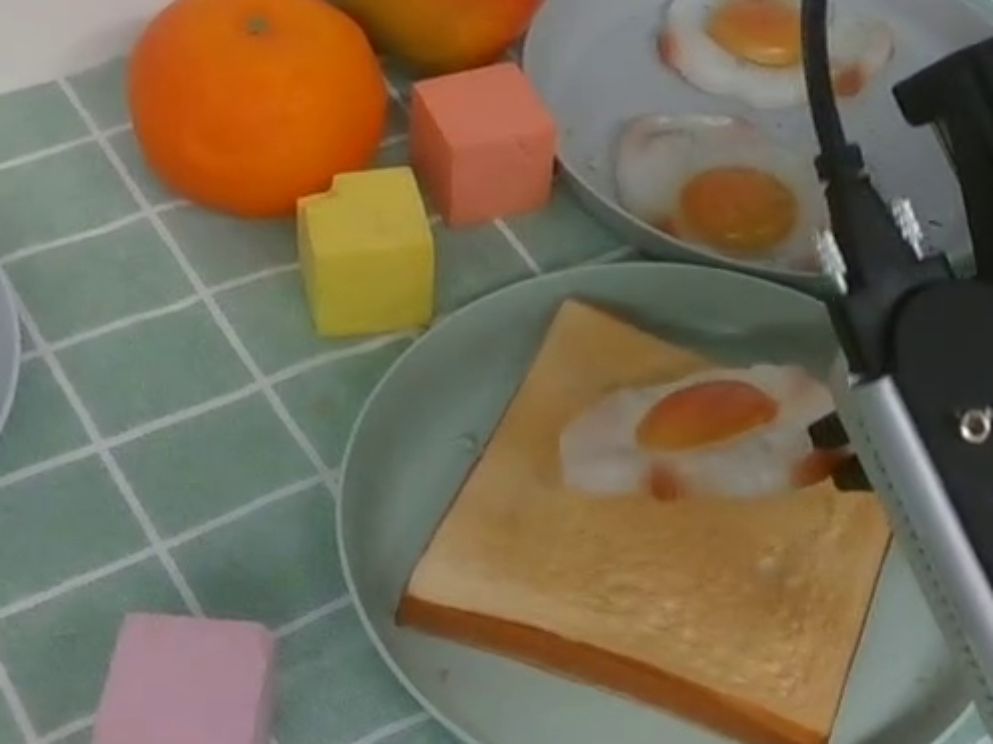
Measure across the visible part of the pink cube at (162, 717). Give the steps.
True size: about 3.8 cm
Edge pixels: (96, 712), (270, 727)
Size in pixels = sqrt((270 - 96)^2 + (727 - 712)^2) = 175 px
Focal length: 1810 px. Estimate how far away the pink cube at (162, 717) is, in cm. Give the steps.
Depth = focal length * true size / size in pixels = 1810 * 3.8 / 175 = 39.3 cm
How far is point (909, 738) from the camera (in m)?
0.462
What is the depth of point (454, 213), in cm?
58.1
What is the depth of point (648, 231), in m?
0.575
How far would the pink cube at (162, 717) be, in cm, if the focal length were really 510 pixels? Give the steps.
Depth = focal length * true size / size in pixels = 510 * 3.8 / 175 = 11.1 cm
